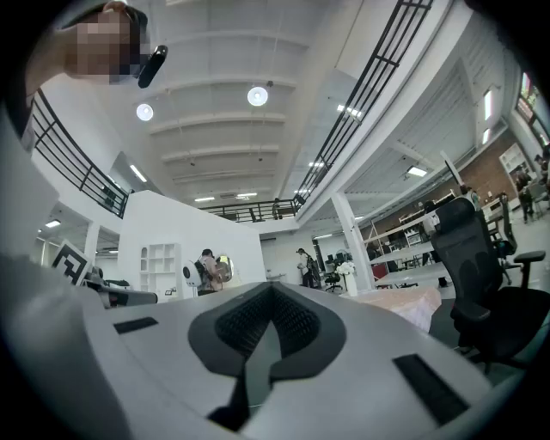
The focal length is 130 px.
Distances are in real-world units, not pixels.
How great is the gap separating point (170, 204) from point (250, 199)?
418.2 centimetres

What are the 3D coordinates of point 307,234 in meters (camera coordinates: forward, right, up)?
(5.888, 1.561, -0.733)

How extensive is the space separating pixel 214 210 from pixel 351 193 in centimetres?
499.1

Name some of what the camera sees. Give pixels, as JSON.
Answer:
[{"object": "table", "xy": [411, 303]}]

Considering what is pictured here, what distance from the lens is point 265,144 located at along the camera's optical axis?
5195 mm

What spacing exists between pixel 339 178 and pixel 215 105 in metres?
4.484

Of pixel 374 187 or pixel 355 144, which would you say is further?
pixel 374 187

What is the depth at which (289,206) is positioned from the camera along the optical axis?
221.87 inches

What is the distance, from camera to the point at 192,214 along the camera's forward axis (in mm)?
2923

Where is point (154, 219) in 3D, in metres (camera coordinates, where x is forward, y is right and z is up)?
(2.543, -2.968, -0.027)

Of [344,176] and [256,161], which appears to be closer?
[344,176]

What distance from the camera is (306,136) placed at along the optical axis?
397.4 centimetres

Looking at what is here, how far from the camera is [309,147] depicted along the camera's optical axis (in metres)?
4.342

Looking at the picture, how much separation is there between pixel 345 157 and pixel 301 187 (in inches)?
107.28

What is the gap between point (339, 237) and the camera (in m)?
5.811

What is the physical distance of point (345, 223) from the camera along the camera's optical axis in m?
2.548

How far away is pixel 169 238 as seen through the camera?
251.7 centimetres

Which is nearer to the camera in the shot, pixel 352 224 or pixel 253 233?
pixel 352 224
